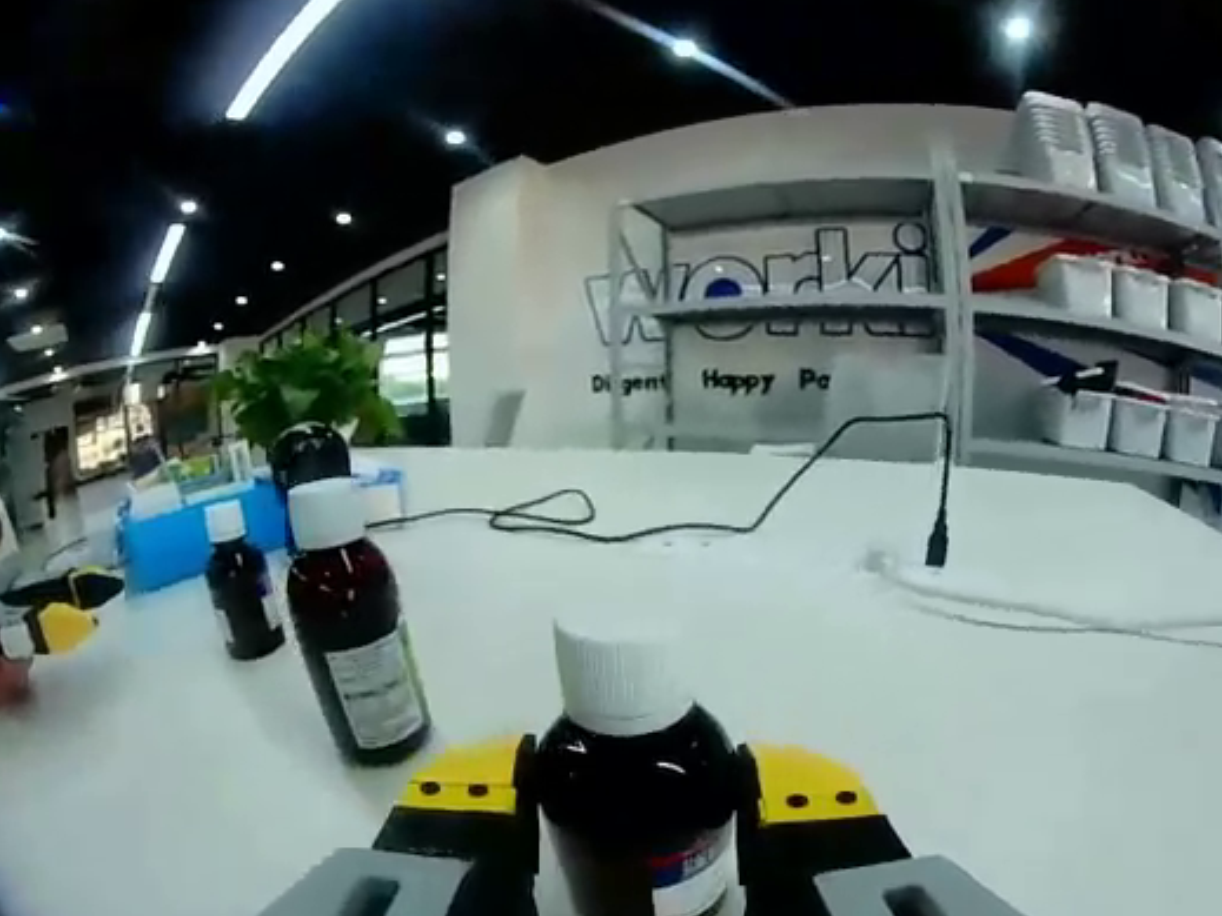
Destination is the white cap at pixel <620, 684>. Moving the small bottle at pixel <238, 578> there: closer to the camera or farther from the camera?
closer
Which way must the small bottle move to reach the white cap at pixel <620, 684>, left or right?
right
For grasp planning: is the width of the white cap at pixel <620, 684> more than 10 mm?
yes
